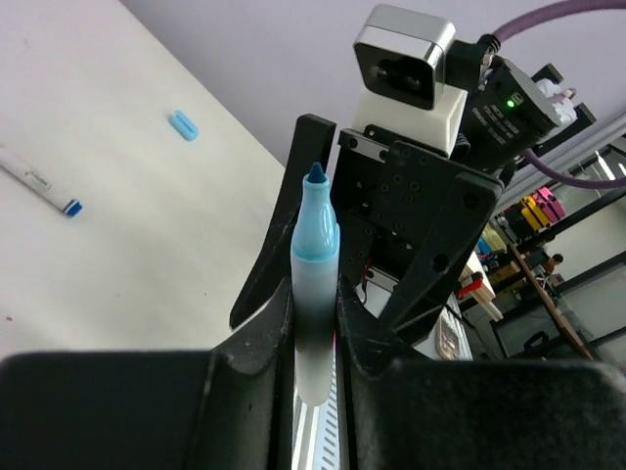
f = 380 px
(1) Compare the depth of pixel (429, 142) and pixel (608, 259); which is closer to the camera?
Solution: Pixel (429, 142).
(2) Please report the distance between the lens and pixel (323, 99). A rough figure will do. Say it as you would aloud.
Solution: Seventy-seven centimetres.
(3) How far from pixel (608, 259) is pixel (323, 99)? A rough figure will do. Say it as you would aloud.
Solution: Four hundred forty-three centimetres.
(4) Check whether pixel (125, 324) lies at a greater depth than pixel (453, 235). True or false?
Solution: True.
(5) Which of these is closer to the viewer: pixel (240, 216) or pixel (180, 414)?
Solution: Pixel (180, 414).
